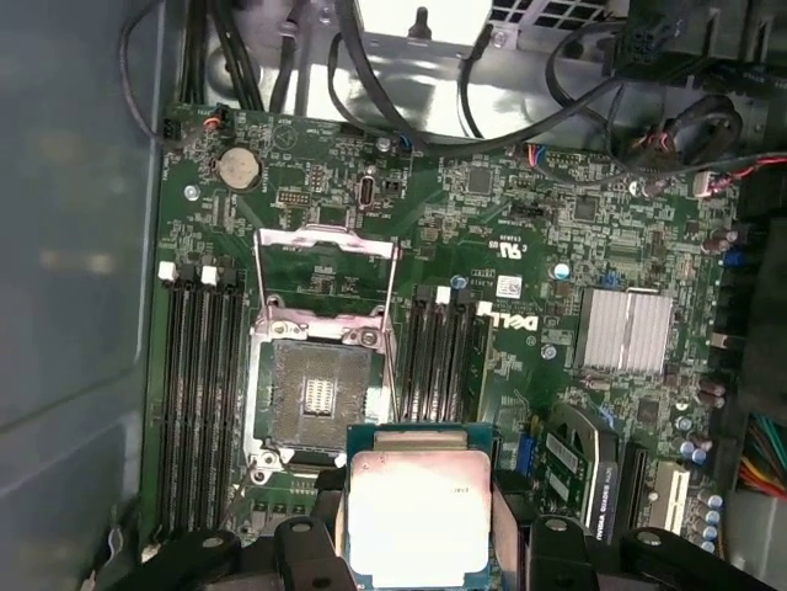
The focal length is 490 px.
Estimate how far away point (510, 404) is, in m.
0.268
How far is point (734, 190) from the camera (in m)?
0.264
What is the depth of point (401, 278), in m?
0.259
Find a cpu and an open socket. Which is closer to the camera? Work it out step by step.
Cpu: at (418, 511), depth ~ 14.0 cm
Open socket: at (317, 394), depth ~ 25.8 cm
Comparison: 14.0 < 25.8
Closer: cpu
